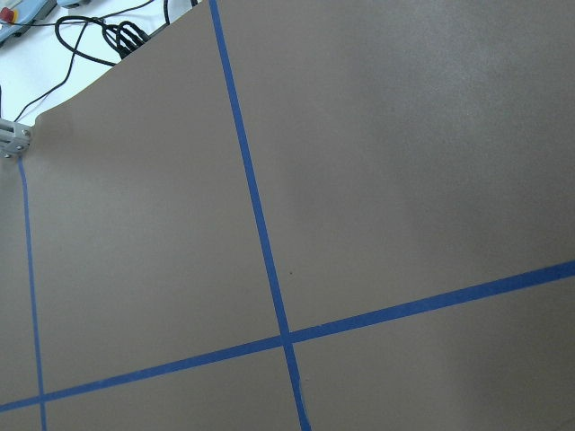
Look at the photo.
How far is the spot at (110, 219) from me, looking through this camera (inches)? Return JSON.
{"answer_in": 20.8}
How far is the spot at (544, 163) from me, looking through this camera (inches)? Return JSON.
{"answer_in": 11.8}
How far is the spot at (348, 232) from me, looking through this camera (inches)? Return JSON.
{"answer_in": 14.5}
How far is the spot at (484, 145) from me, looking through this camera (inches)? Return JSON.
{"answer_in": 12.6}
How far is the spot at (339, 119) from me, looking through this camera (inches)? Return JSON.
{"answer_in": 15.2}
